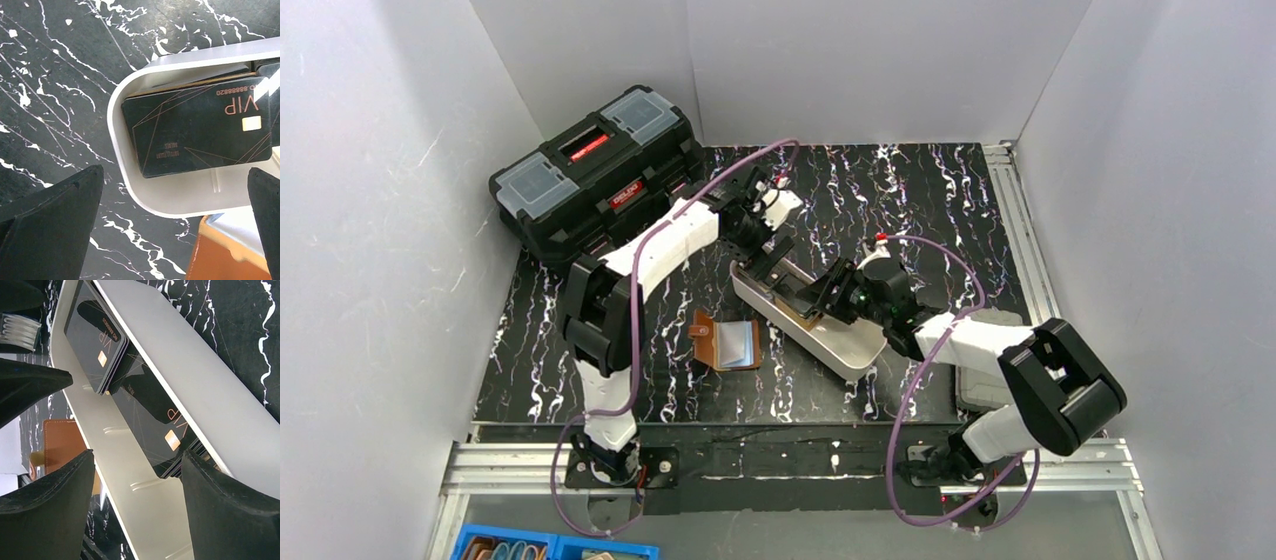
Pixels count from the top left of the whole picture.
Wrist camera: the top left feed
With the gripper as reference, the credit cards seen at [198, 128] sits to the right.
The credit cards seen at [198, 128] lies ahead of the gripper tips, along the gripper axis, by 0.9in.
